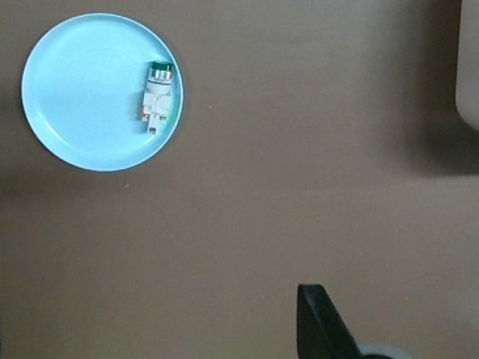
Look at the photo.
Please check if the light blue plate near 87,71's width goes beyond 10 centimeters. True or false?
true
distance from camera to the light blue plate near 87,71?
59.1 centimeters.
